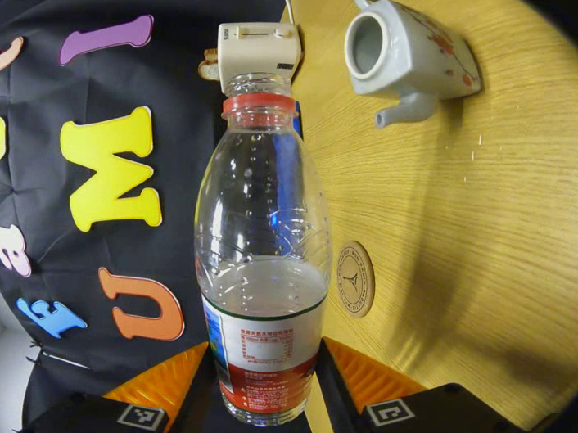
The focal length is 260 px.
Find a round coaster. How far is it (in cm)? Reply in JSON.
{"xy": [354, 273], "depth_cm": 29.6}
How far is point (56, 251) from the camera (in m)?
0.617
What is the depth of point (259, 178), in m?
0.095
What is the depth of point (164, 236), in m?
0.618
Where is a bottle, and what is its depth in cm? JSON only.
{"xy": [259, 220], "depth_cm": 9.5}
